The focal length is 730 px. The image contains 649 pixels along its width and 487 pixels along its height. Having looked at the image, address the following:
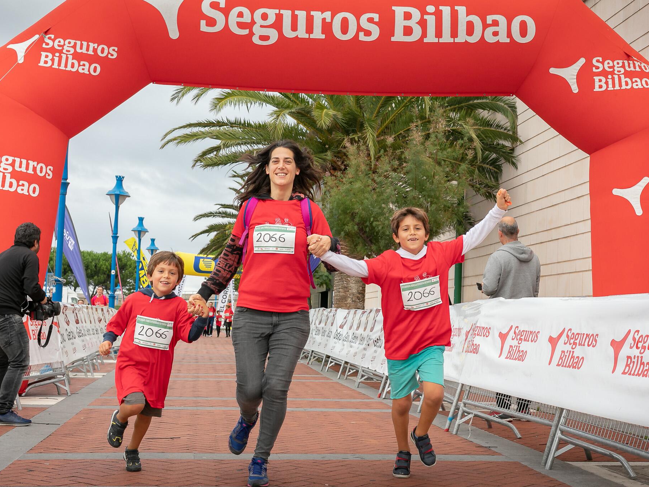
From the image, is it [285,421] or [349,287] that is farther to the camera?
[349,287]

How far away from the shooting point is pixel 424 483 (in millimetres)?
4504

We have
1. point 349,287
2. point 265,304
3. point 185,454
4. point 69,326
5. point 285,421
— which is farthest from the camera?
point 349,287

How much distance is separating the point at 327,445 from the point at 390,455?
2.04 feet

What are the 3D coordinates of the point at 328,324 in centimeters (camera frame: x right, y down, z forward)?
(9, 177, 1595)

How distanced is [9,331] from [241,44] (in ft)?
12.8

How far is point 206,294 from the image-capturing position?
451 centimetres

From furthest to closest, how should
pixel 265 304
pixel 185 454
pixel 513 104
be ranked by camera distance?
1. pixel 513 104
2. pixel 185 454
3. pixel 265 304

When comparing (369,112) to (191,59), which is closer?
(191,59)

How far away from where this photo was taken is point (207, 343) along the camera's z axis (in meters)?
30.3

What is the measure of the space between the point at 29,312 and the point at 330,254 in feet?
13.1

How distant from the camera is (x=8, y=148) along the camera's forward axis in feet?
25.0

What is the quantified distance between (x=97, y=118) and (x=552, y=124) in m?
5.34

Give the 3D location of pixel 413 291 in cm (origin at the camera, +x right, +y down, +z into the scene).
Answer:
(58, 31, 471)

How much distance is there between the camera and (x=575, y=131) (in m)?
8.29

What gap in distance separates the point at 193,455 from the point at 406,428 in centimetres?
162

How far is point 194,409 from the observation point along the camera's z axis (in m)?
8.22

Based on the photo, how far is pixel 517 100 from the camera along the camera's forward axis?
664 inches

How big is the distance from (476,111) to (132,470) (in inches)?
588

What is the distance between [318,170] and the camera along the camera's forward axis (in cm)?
494

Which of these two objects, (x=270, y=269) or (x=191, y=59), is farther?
(x=191, y=59)

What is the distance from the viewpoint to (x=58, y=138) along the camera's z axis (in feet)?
26.8

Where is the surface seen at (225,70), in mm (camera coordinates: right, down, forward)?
(-1135, -1989, 8416)
